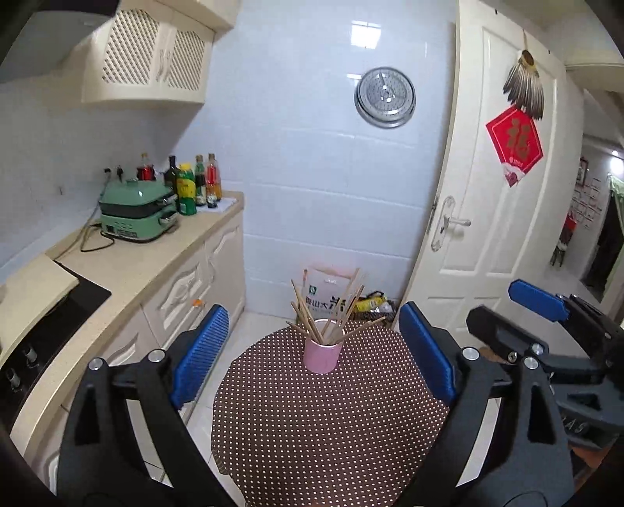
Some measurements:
(1) Camera-to-spot at (x=267, y=239) range? No need to be exact. Reply in plain English.
Solution: The picture puts the spot at (x=267, y=239) at a depth of 128 cm.
(2) checking depth order, the spot at (x=298, y=275) or the spot at (x=336, y=188) nearer the camera? Reply in plain English.
Solution: Comparing how far the spot at (x=298, y=275) and the spot at (x=336, y=188) are from the camera, the nearer is the spot at (x=336, y=188).
(3) Where along the depth axis is the spot at (x=502, y=297), counting from the camera? No need to be exact. Reply in plain English.
Solution: The distance between the lens and the spot at (x=502, y=297) is 107 cm.
(4) What's the range from the camera to the spot at (x=225, y=191)? No need to be exact. Reply in plain English.
Solution: The picture puts the spot at (x=225, y=191) at a depth of 119 cm.
(5) Between the spot at (x=452, y=351) and the spot at (x=250, y=266), what's closest to the camera? Reply in plain English.
Solution: Of the spot at (x=452, y=351) and the spot at (x=250, y=266), the camera is closer to the spot at (x=452, y=351).
(6) Between the spot at (x=502, y=297) and the spot at (x=225, y=191), how far is it? No need to be exact. Reply in plain English.
Solution: Straight-line distance, the spot at (x=225, y=191) to the spot at (x=502, y=297): 169 cm.
(7) Report the point-to-point distance between the spot at (x=250, y=266) and the spot at (x=298, y=275). No need to be exact. Reply in plain English.
Solution: The spot at (x=298, y=275) lies at a distance from the spot at (x=250, y=266) of about 29 cm.
